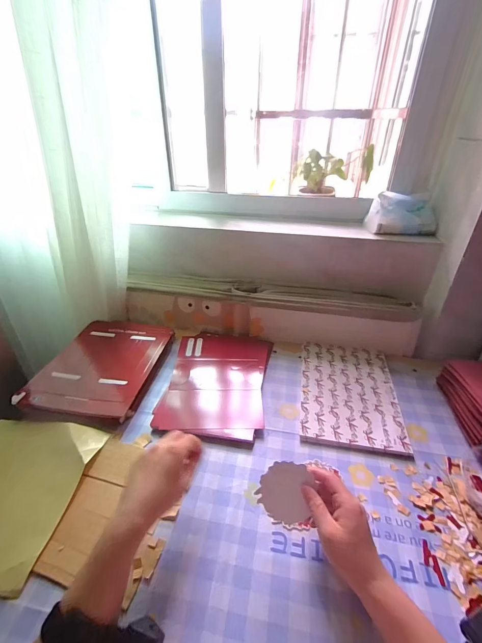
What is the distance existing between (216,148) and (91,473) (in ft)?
2.577

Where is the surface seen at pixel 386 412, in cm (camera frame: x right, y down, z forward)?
(25.6, 16.1, 54.2)

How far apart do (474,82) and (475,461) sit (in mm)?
676

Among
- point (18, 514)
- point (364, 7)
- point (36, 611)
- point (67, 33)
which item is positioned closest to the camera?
point (36, 611)

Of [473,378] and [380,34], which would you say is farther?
[380,34]

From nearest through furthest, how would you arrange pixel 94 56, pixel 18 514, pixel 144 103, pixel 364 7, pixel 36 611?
pixel 36 611 < pixel 18 514 < pixel 94 56 < pixel 144 103 < pixel 364 7

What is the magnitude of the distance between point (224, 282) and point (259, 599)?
1.898ft

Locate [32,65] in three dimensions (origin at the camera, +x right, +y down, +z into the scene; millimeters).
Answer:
(-328, -402, 486)

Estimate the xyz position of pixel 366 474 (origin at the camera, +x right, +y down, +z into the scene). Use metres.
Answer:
(0.185, 0.225, 0.455)

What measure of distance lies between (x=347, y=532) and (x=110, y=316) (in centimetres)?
66.3

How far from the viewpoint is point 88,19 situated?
1.681 ft

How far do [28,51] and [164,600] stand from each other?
771mm

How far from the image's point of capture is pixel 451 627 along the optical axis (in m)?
0.311

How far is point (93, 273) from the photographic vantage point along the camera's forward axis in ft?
2.254

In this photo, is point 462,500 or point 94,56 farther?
point 94,56

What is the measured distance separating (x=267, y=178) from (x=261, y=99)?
8.68 inches

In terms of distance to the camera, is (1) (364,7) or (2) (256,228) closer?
(2) (256,228)

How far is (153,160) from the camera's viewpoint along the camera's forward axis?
75.6 centimetres

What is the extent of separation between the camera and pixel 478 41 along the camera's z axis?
55.7 centimetres

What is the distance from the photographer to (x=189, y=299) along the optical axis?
2.376ft

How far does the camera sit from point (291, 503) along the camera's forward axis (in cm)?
36.8

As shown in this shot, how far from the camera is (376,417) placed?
53.4 centimetres

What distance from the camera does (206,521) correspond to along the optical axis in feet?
1.309
